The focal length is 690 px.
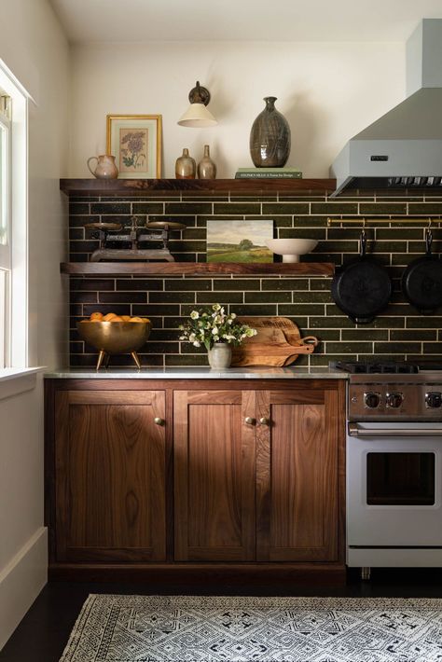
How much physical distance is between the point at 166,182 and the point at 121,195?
1.07ft

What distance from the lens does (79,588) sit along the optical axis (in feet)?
9.89

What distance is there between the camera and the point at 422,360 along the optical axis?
363cm

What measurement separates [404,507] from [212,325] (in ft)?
4.05

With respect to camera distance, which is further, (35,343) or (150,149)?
(150,149)

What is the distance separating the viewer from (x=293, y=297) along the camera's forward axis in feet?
12.1

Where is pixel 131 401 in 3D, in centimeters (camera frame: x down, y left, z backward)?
(32, 40, -311)

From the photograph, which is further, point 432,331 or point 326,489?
point 432,331

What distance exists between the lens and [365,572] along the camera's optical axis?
123 inches

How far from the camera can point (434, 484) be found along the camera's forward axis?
10.2ft

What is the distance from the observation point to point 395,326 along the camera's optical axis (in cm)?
368

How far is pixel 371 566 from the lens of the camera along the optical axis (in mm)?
3082

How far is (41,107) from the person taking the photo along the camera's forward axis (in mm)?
3062

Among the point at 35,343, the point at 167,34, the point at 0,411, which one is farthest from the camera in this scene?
the point at 167,34

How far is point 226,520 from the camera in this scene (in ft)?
10.2

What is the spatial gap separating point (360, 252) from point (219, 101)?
1094 millimetres

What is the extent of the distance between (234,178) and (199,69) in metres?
0.63

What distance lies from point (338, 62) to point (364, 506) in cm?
228

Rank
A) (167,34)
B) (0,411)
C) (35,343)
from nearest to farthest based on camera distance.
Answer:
(0,411) → (35,343) → (167,34)

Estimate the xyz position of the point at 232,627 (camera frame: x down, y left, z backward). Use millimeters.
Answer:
(1126, -44, -2633)

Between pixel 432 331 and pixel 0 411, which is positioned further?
pixel 432 331

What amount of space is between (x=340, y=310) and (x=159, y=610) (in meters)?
1.76

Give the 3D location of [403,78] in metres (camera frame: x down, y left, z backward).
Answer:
(-1.34, -0.97, -3.67)
